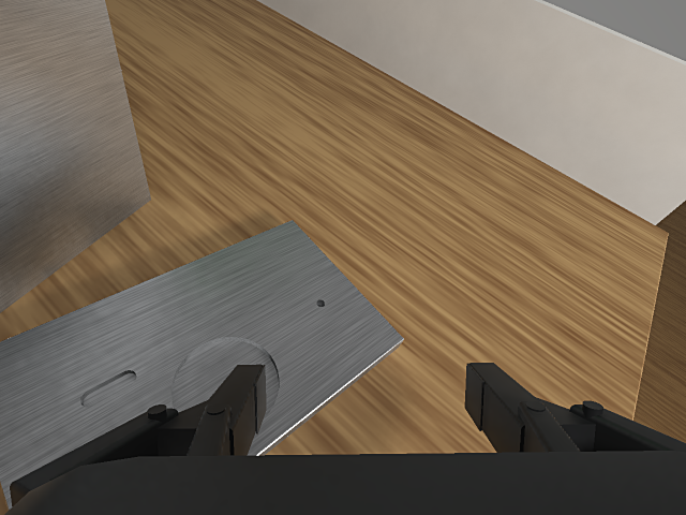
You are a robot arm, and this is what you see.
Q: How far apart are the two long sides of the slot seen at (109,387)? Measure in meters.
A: Approximately 0.008 m.
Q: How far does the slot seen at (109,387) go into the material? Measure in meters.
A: Approximately 0.004 m.
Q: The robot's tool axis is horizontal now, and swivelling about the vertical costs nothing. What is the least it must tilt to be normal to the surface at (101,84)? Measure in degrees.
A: Approximately 0°.
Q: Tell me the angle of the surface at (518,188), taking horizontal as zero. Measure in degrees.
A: Approximately 0°.
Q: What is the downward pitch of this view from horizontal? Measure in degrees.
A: Approximately 48°.
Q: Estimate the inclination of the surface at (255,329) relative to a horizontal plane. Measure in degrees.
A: Approximately 0°.
